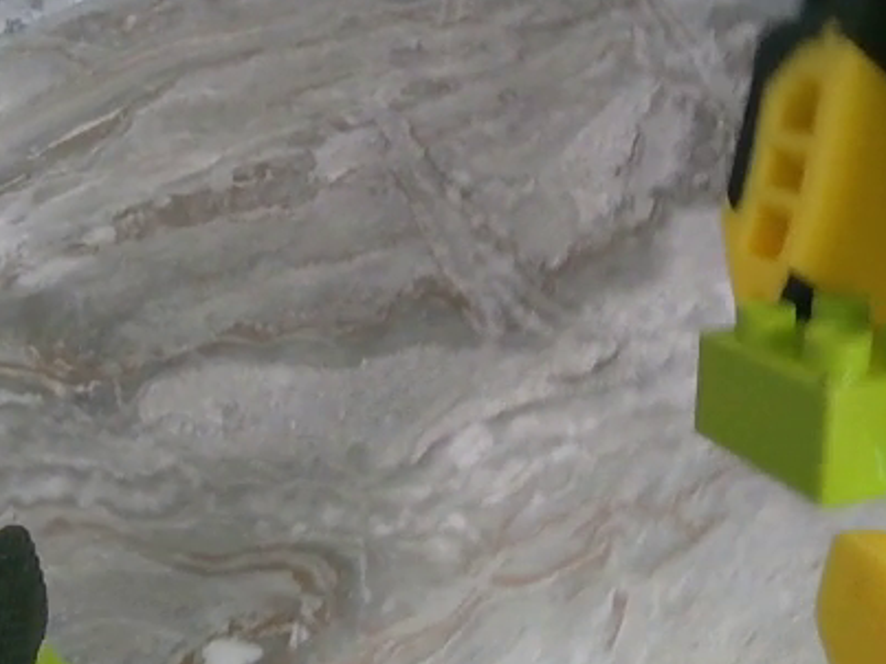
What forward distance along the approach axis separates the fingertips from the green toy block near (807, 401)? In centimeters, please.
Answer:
approximately 3.7 cm
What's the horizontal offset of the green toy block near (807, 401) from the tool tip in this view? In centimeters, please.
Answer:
right 5.7 cm
